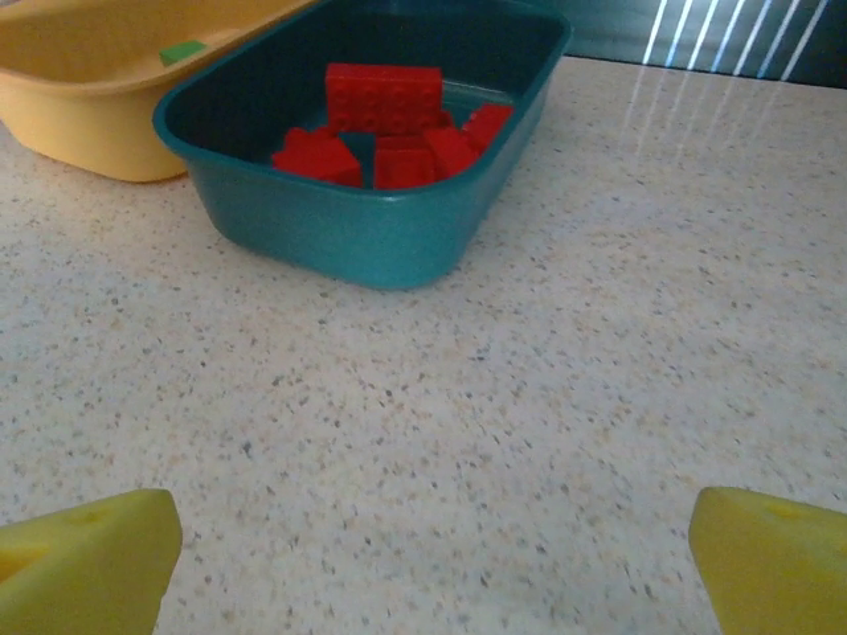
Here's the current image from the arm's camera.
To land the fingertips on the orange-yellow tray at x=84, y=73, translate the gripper 24.9 cm left, 7.0 cm up and 34.2 cm forward.
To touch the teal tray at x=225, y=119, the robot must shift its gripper 11.1 cm left, 4.7 cm up and 23.1 cm forward.
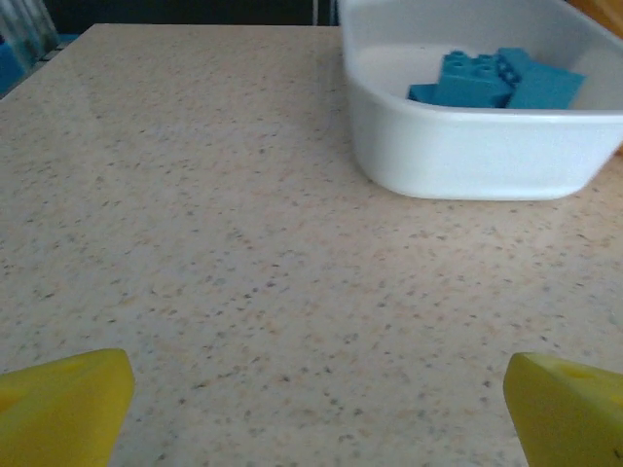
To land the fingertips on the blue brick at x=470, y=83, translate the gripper 8.8 cm right, 5.1 cm up and 17.0 cm forward.
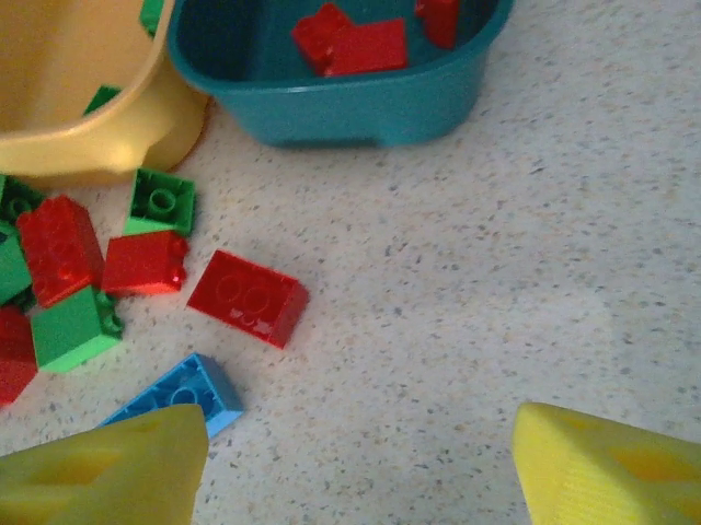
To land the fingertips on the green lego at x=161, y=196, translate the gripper 10.8 cm left, 0.2 cm up and 16.1 cm forward.
